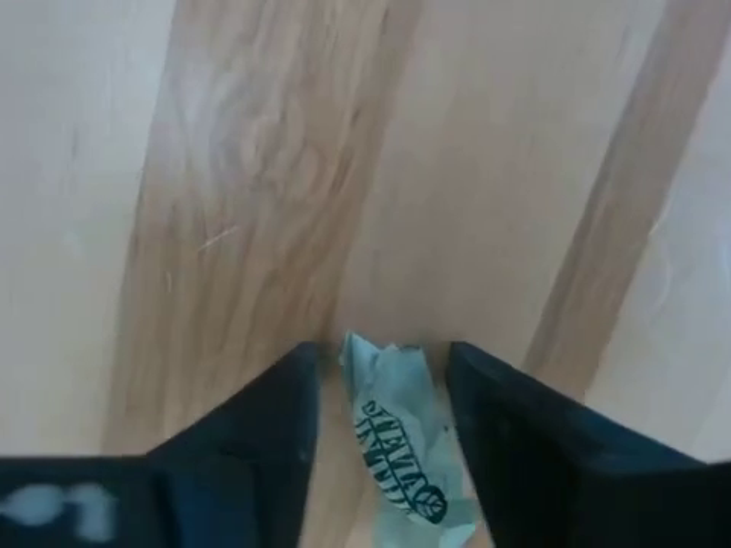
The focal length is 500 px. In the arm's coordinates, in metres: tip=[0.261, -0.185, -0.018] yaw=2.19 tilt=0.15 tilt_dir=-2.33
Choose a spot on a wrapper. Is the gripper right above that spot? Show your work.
Wrapper: pixel (396, 434)
Spot straight below the gripper: (390, 365)
Gap right in the image ≈ 0.001 m
Gap up in the image ≈ -0.008 m
Image right, in the arm's axes = (cos(yaw), sin(yaw)) = (cos(2.19), sin(2.19)) = (-0.580, 0.814)
Image up, in the arm's axes = (-sin(yaw), cos(yaw)) = (-0.814, -0.580)
Move = gap right · image right + gap up · image up = 0.001 · (-0.580, 0.814) + (-0.008) · (-0.814, -0.580) = (0.006, 0.005) m
Target = tip + move = (0.261, -0.185) + (0.006, 0.005) = (0.267, -0.180) m
Distance to move = √(0.006² + 0.005²) = 0.008 m
Lined up (within 0.02 m)? 0.008 < 0.02, so yes
